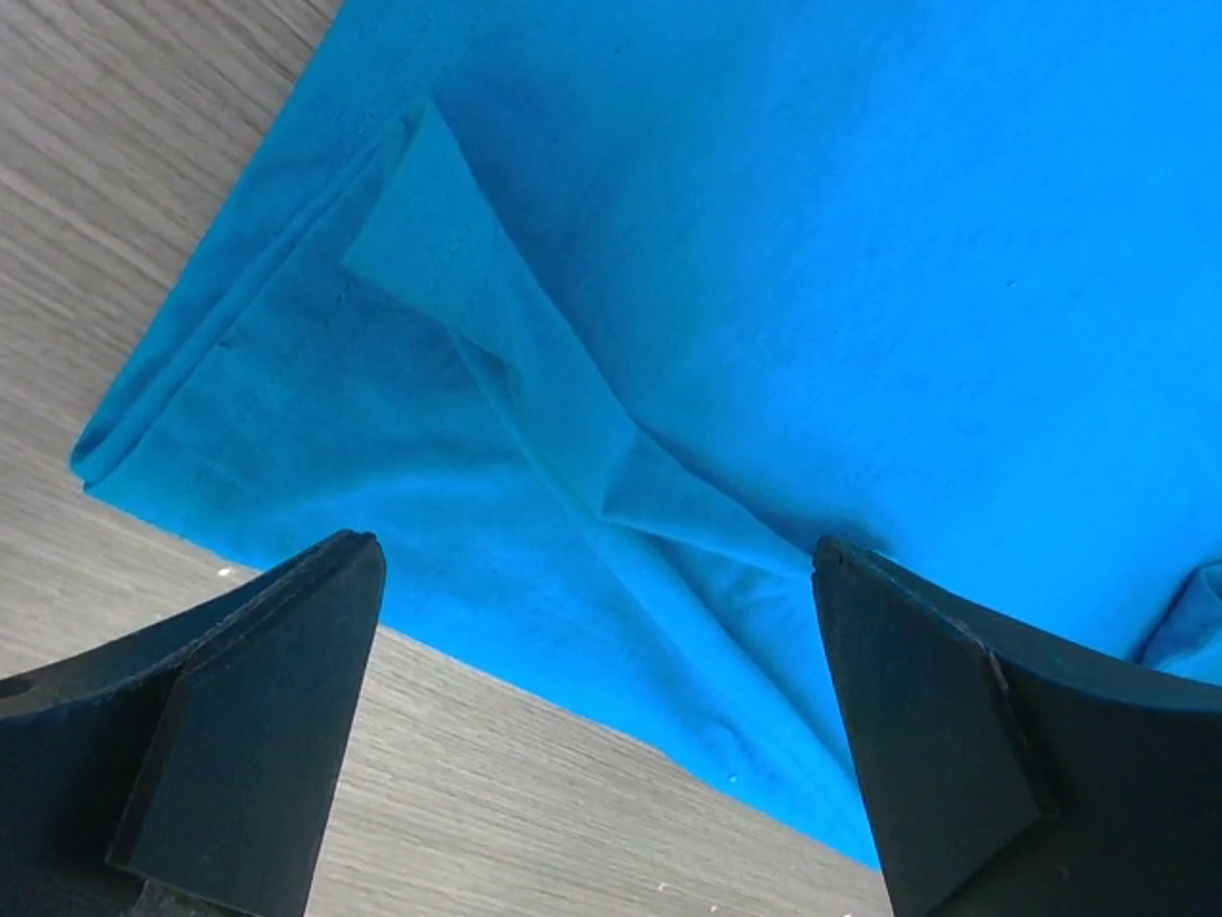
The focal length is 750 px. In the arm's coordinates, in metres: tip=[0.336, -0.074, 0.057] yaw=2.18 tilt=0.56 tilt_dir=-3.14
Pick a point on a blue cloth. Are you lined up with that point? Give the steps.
Blue cloth: at (604, 304)
Going straight down, the gripper lands at: (554, 492)
Error right in the picture ≈ 0.016 m
Error up in the picture ≈ 0.040 m
Picture right, in the arm's axes = (cos(yaw), sin(yaw)) = (cos(2.18), sin(2.18)) = (-0.572, 0.820)
Picture up, in the arm's axes = (-sin(yaw), cos(yaw)) = (-0.820, -0.572)
Move = error right · picture right + error up · picture up = 0.016 · (-0.572, 0.820) + 0.040 · (-0.820, -0.572) = (-0.042, -0.010) m
New position = tip + move = (0.336, -0.074) + (-0.042, -0.010) = (0.294, -0.084) m
Length of the move = √((-0.042)² + (-0.010)²) = 0.043 m
Lined up (within 0.02 m)? 0.043 ≥ 0.02, so no
